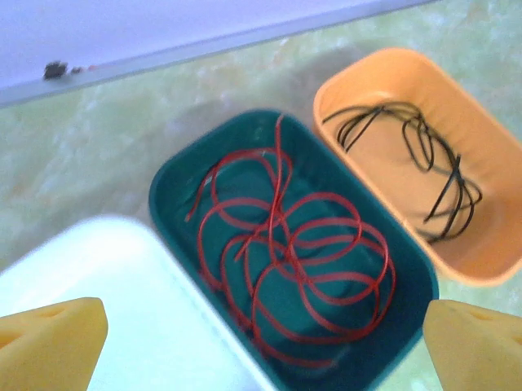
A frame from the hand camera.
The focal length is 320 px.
What's the left-right separation from the fingertips to the teal bin located at (171, 212), in mm?
=> 89 millimeters left to line up with the teal bin located at (171, 212).
Looking down the gripper's axis, how far ahead of the tips is the teal bin located at (171, 212), in mm?
=> Roughly 186 millimeters.
